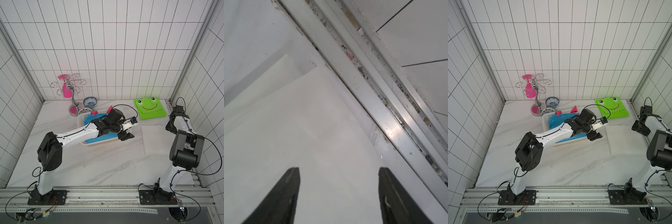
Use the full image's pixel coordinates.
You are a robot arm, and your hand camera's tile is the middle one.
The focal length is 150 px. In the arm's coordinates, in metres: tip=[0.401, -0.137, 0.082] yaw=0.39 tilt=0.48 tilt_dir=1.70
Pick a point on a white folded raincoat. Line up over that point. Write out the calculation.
White folded raincoat: pixel (269, 142)
Where the gripper would land: (332, 141)
Offset right in the picture ~ -0.064 m
Offset up in the picture ~ 0.002 m
Picture right, in the arm's axes = (cos(yaw), sin(yaw)) = (cos(0.39), sin(0.39)) = (0.925, 0.380)
Picture up, in the arm's axes = (-sin(yaw), cos(yaw)) = (-0.380, 0.925)
Move = offset right * picture right + offset up * picture up = -0.064 * (0.925, 0.380) + 0.002 * (-0.380, 0.925) = (-0.060, -0.022) m
Goal = tip + move = (0.401, -0.137) + (-0.060, -0.022) = (0.341, -0.159) m
Distance to move = sqrt((-0.060)**2 + (-0.022)**2) = 0.064 m
Lined up to begin with (within 0.02 m)? 0.064 >= 0.02, so no
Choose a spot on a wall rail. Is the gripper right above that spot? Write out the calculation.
Wall rail: pixel (391, 128)
Where the gripper would land: (332, 141)
Offset right in the picture ~ 0.073 m
Offset up in the picture ~ 0.009 m
Picture right, in the arm's axes = (cos(yaw), sin(yaw)) = (cos(0.39), sin(0.39)) = (0.925, 0.380)
Picture up, in the arm's axes = (-sin(yaw), cos(yaw)) = (-0.380, 0.925)
Move = offset right * picture right + offset up * picture up = 0.073 * (0.925, 0.380) + 0.009 * (-0.380, 0.925) = (0.064, 0.036) m
Goal = tip + move = (0.401, -0.137) + (0.064, 0.036) = (0.465, -0.101) m
Distance to move = sqrt(0.064**2 + 0.036**2) = 0.073 m
Lined up (within 0.02 m)? 0.073 >= 0.02, so no
